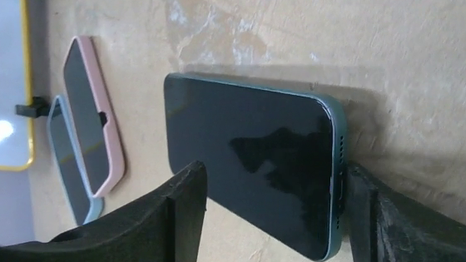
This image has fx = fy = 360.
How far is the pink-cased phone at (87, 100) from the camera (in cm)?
34.9
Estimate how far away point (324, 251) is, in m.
0.147
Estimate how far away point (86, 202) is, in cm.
37.6
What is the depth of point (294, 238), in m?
0.159
